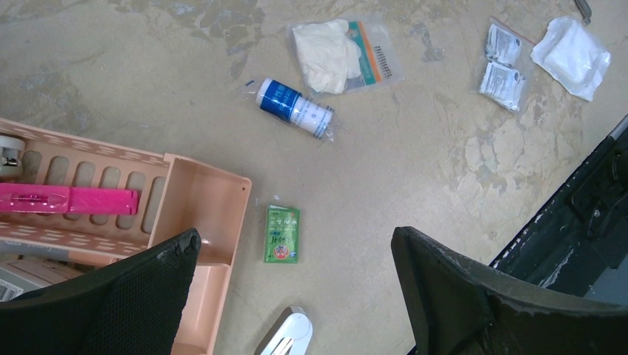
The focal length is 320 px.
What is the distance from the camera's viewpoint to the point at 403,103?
0.392 metres

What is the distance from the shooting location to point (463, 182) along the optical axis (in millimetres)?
396

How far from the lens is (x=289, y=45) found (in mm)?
371

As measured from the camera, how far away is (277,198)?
13.73 inches

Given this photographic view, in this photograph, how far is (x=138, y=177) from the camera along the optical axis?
32.0 centimetres

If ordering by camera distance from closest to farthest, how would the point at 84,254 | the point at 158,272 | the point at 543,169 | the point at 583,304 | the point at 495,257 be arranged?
the point at 583,304
the point at 158,272
the point at 84,254
the point at 495,257
the point at 543,169

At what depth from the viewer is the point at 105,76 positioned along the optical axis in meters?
0.327

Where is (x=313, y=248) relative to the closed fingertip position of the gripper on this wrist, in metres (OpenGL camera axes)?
(0.002, -0.049, -0.203)

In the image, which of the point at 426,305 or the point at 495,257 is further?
the point at 495,257

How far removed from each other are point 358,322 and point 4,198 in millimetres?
351

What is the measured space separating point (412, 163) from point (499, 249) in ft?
0.510

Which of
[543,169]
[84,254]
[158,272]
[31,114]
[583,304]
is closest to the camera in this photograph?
[583,304]

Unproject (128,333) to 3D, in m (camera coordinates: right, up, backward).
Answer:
(-0.055, -0.044, -0.092)

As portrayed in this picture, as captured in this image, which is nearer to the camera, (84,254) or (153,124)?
(84,254)

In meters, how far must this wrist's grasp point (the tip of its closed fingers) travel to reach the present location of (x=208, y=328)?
0.203

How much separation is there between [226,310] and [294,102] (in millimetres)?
227

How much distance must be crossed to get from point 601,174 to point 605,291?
15.5 cm

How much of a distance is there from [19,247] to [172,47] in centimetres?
23.9

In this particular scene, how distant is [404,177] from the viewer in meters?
0.381

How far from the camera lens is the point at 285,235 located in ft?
1.075

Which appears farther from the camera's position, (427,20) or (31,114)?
(427,20)

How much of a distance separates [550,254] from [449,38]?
0.308 meters

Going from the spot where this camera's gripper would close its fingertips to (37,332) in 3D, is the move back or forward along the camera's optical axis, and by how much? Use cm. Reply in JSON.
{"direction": "back", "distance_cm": 8.6}

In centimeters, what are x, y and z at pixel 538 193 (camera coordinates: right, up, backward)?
(28.9, -1.7, -41.6)

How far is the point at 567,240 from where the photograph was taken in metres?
0.409

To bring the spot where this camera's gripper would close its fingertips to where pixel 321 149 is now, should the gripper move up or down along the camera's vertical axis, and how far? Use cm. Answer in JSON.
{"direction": "up", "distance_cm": 6.0}

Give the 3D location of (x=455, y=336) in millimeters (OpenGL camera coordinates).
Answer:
(41, -47, -95)
